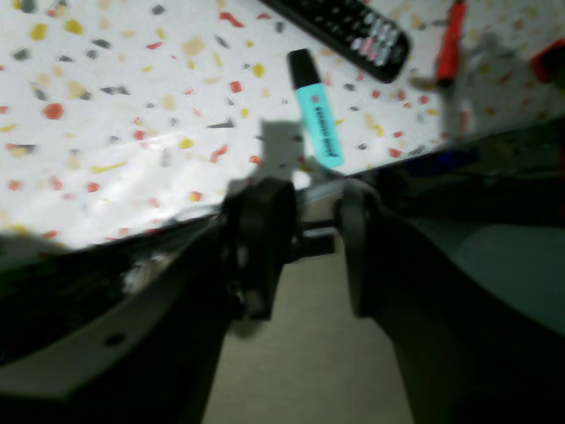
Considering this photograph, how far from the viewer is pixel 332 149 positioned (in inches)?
11.43

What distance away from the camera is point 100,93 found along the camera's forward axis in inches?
10.15

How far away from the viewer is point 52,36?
250mm

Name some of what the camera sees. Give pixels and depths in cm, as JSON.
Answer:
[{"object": "black remote", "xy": [352, 29], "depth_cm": 28.1}, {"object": "teal highlighter", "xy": [316, 111], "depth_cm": 28.6}]

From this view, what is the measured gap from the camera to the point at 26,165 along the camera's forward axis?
24.9 centimetres

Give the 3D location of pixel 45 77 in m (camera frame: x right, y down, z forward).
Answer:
(-0.174, -0.099, 0.249)

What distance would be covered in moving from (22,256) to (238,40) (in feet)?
0.79

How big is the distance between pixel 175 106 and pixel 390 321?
0.25 meters

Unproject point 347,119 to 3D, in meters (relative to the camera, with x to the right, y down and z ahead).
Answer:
(0.060, -0.085, 0.293)

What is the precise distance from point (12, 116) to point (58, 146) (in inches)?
1.36

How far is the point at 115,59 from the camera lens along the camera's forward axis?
0.26 metres

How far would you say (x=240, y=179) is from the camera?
287mm

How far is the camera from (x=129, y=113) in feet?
0.86

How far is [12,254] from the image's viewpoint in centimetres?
25.3

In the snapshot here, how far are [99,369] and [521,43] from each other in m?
0.44
